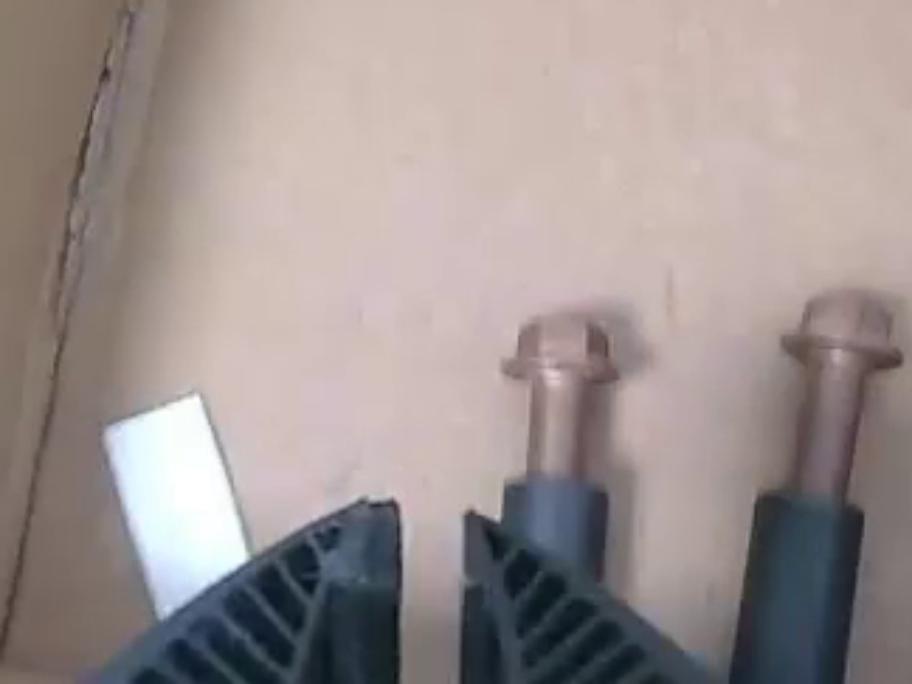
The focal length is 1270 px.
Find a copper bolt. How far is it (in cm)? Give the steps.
Pixel: (840, 342)
Edge pixels: (839, 290), (850, 470)
Apparent size = sqrt((850 - 839)^2 + (470 - 290)^2) = 180 px
Actual size: about 3.1 cm
Distance from the camera = focal length * actual size / apparent size = 1270 * 3.1 / 180 = 21.9 cm
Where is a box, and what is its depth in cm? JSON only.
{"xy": [384, 9], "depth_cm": 24.4}
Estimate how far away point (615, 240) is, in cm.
23.2
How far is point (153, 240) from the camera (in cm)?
23.3
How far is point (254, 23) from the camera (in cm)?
24.3
